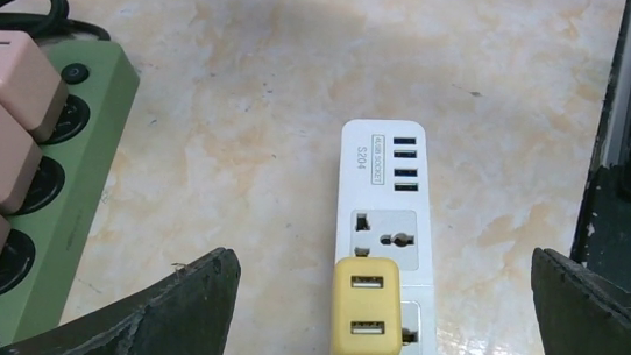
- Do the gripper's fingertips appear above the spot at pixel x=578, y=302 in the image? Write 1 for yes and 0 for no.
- 1.
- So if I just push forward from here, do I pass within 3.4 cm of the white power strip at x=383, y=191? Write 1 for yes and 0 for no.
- 0
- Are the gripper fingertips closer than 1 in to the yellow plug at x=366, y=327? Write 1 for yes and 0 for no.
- 0
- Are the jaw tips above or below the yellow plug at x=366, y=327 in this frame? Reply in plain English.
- In the frame, the jaw tips are above the yellow plug at x=366, y=327.
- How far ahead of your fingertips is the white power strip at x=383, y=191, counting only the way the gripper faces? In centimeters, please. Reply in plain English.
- Only counting the approach direction, the white power strip at x=383, y=191 is forward of the fingertip plane by 9.4 cm.
